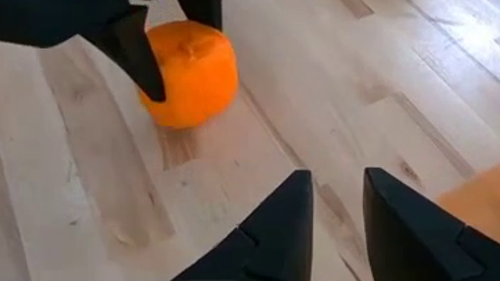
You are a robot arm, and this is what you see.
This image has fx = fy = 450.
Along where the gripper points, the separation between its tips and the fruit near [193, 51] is 0.20 meters.
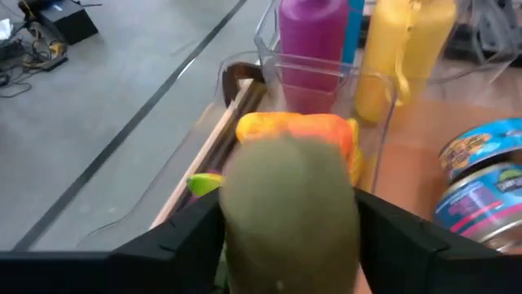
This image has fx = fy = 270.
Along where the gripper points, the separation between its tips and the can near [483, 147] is 0.11 meters.
